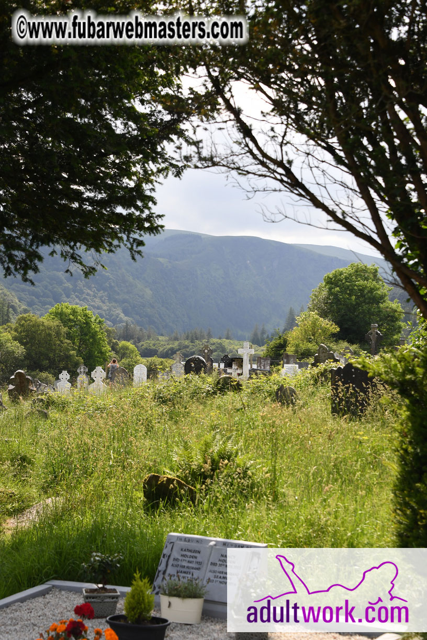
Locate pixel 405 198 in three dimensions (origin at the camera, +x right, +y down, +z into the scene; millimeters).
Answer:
(1202, -757, 3174)

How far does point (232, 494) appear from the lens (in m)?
5.09

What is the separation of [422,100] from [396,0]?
0.63 meters

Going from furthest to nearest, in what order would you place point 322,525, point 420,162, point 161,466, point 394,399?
1. point 394,399
2. point 161,466
3. point 322,525
4. point 420,162

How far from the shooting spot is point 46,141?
5.64m

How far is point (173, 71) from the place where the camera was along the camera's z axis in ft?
18.9

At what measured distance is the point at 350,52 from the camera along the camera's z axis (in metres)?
3.27

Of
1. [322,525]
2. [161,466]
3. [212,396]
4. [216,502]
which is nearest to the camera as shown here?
[322,525]

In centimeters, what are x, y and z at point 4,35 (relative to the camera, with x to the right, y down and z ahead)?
(-194, -263, 470)

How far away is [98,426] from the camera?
743cm

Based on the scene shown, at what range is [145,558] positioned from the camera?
4133 millimetres

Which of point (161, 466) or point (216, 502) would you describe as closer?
point (216, 502)

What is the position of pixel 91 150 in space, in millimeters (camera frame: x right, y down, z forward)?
(-1332, -1851, 5535)

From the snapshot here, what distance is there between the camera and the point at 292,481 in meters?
5.24

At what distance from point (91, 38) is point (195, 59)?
1.39 meters

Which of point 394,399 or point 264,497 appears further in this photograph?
point 394,399

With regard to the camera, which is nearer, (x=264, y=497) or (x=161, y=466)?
(x=264, y=497)

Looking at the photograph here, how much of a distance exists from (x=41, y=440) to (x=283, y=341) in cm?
3038

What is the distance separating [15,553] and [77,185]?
3878 millimetres

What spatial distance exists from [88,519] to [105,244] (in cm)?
359

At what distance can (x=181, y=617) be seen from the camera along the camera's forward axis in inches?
134

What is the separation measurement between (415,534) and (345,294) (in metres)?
40.4

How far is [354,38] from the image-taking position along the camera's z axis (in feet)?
10.3
